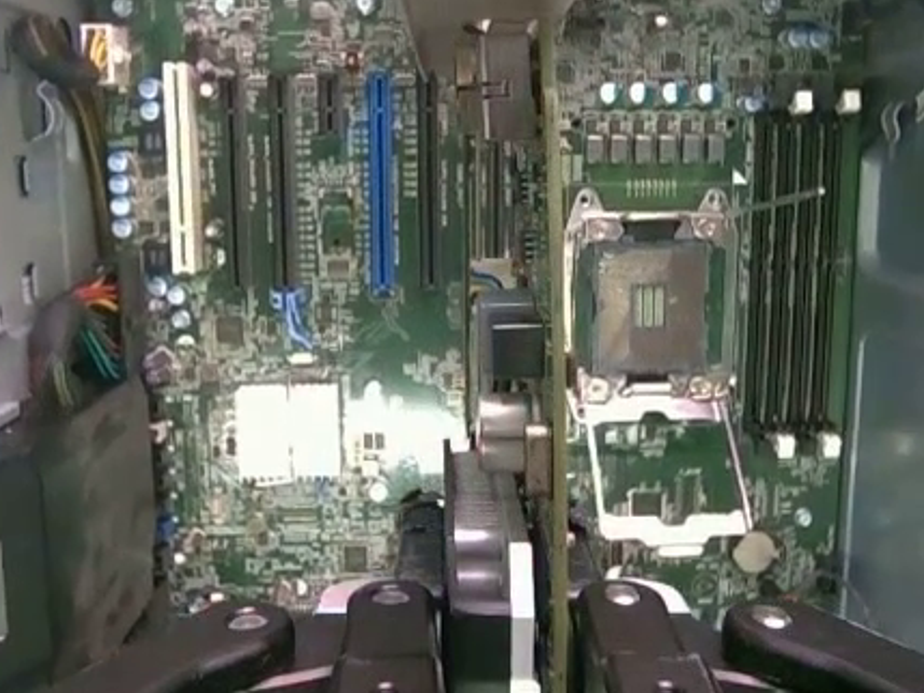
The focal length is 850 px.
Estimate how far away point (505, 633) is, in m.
0.11
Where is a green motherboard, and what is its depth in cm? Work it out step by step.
Position in the image: (352, 224)
Opposite edges: (146, 318), (848, 255)
Size in the image = sqrt((848 - 146)^2 + (318 - 255)^2) = 705 px
Physical size: about 30.5 cm
Distance from the camera = focal length * physical size / size in the image = 850 * 30.5 / 705 = 36.8 cm
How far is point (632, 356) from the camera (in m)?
0.37
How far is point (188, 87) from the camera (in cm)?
34.4
